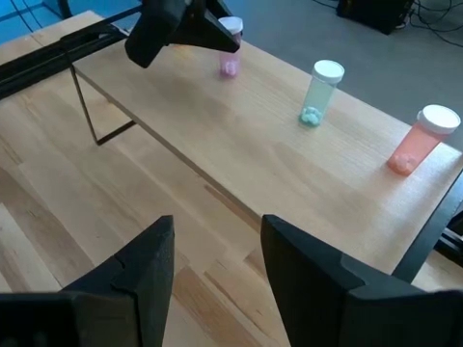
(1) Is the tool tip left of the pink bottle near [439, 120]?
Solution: yep
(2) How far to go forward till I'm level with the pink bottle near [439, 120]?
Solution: approximately 14.2 cm
